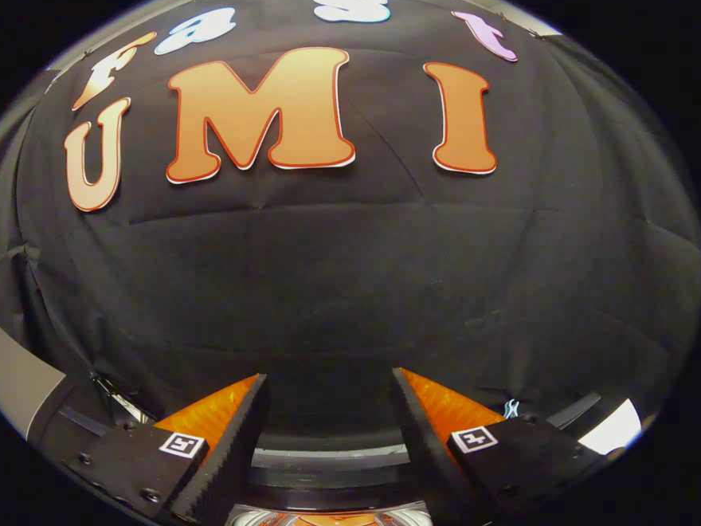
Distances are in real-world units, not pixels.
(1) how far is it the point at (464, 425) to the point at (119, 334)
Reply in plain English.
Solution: Straight-line distance, the point at (464, 425) to the point at (119, 334): 90.9 cm.
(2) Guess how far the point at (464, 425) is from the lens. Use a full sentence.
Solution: Along the camera's viewing axis, the point at (464, 425) is 7.7 cm out.
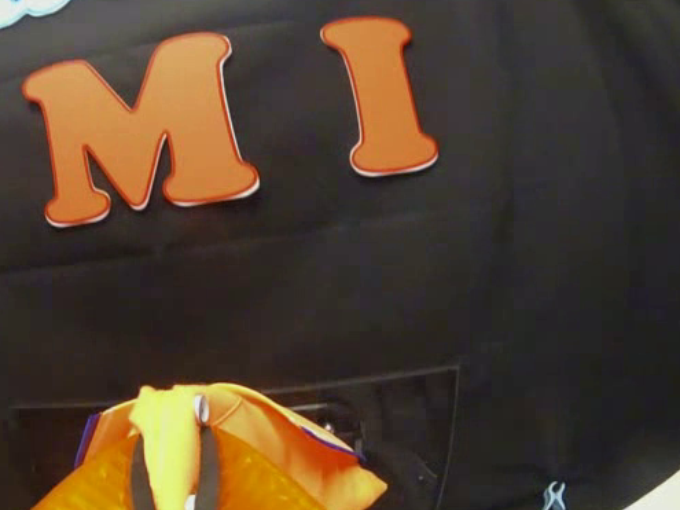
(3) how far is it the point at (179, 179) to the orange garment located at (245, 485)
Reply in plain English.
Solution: Straight-line distance, the point at (179, 179) to the orange garment located at (245, 485): 64.3 cm.
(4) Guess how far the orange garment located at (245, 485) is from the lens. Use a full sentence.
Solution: Along the camera's viewing axis, the orange garment located at (245, 485) is 10.3 cm out.
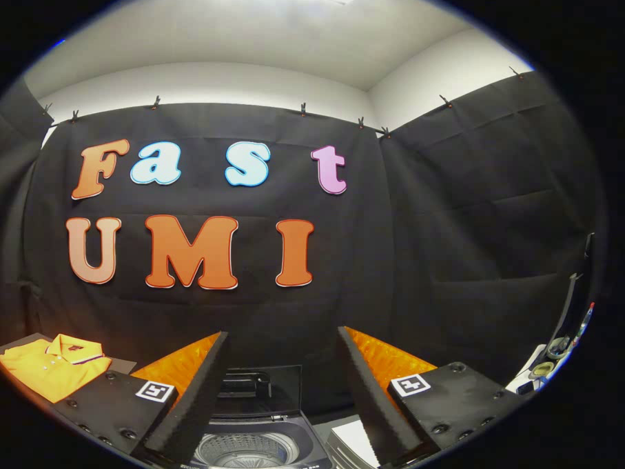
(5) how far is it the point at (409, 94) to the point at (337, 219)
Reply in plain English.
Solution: Straight-line distance, the point at (409, 94) to the point at (337, 219): 145.1 cm.
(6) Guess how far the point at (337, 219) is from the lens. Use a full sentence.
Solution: Along the camera's viewing axis, the point at (337, 219) is 101.5 cm out.
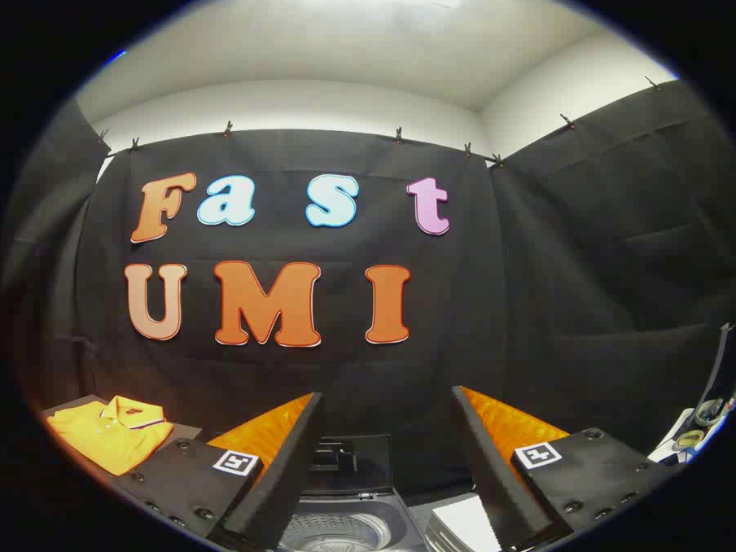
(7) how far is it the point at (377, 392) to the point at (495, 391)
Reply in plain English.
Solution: Straight-line distance, the point at (377, 392) to the point at (495, 391): 55.5 cm.
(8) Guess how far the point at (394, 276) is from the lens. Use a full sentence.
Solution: Along the camera's viewing axis, the point at (394, 276) is 93.9 cm out.
